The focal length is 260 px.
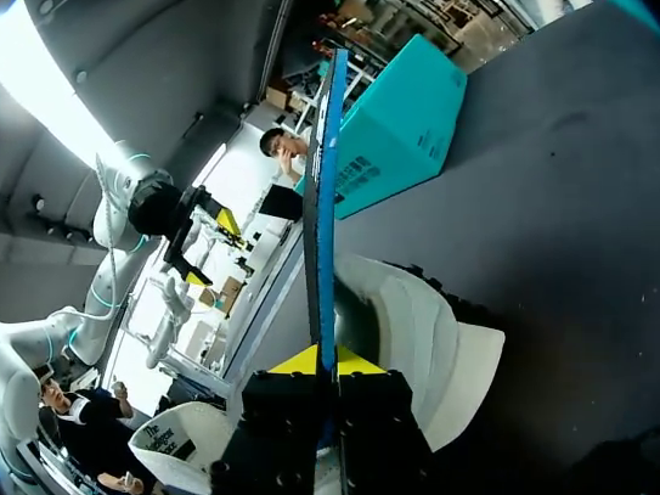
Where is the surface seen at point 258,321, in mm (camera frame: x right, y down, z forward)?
(-314, 324, 1055)

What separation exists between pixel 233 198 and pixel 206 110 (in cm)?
199.6

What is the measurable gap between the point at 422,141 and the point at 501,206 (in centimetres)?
16.4

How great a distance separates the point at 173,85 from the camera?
273.8 cm

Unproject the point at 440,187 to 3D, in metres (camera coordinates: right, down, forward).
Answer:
(0.141, -0.076, 0.298)

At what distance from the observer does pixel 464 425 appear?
0.10 metres

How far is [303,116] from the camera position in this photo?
418.9 cm

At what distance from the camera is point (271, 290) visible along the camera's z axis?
1129mm

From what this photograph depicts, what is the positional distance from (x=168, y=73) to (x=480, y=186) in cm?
407.3

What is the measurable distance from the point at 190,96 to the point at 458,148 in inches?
185.21

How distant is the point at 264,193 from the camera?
399.2 centimetres

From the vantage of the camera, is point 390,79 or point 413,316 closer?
point 413,316

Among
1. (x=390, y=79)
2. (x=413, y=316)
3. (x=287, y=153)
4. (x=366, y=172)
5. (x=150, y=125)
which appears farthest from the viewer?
(x=150, y=125)

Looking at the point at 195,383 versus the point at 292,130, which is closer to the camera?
the point at 195,383

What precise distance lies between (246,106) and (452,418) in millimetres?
5645

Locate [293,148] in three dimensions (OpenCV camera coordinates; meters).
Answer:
(-0.235, -0.638, 1.558)

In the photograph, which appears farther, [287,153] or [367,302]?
[287,153]

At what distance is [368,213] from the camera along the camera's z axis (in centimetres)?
48.2

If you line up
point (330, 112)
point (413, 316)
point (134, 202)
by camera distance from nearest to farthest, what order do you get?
1. point (330, 112)
2. point (413, 316)
3. point (134, 202)

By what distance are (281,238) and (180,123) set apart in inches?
147.08

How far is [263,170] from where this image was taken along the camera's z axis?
4.61 m

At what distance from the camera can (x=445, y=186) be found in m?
0.29

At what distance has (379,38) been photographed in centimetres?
347.6
